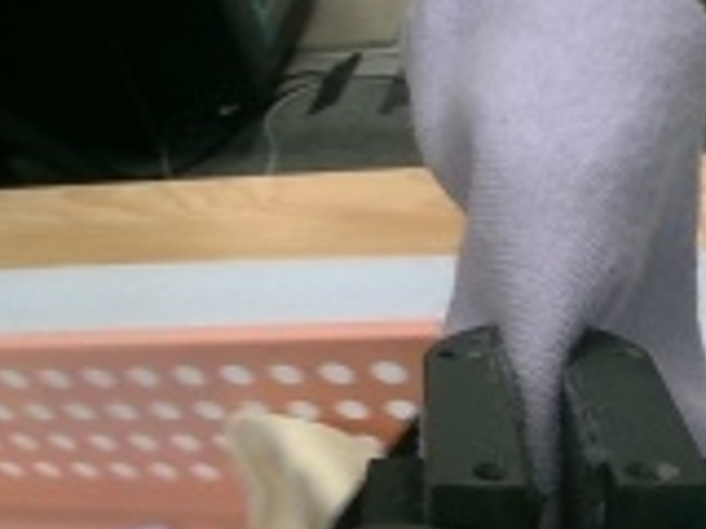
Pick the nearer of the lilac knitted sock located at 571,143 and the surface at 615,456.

surface at 615,456

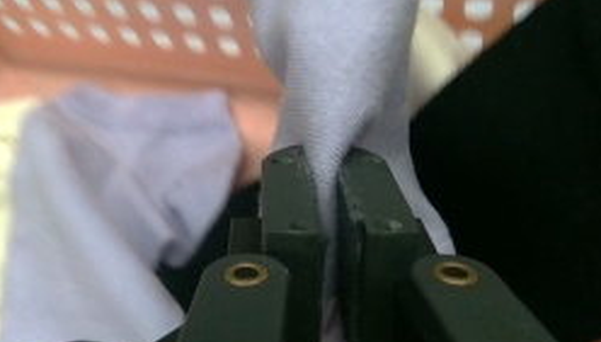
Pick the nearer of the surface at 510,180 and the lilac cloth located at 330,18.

lilac cloth located at 330,18

